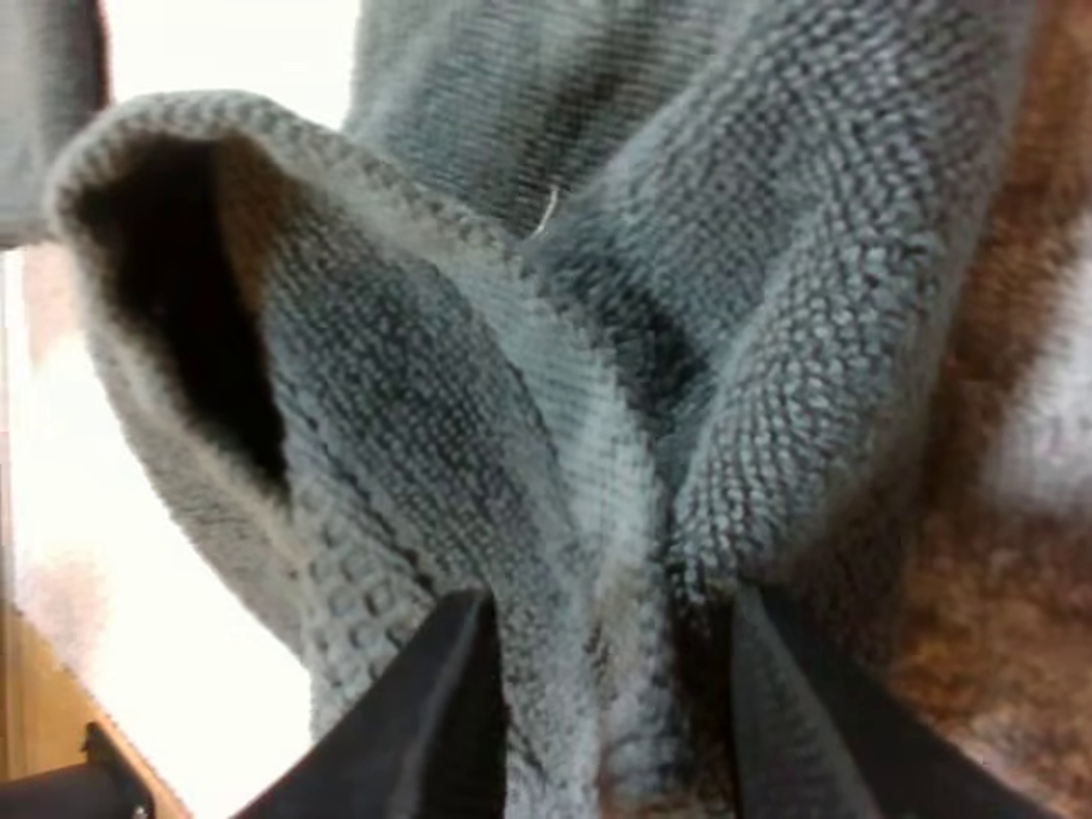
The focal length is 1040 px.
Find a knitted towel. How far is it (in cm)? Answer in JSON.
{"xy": [574, 333], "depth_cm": 12.4}
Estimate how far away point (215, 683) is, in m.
0.304
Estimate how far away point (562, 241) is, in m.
0.131
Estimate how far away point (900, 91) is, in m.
0.109
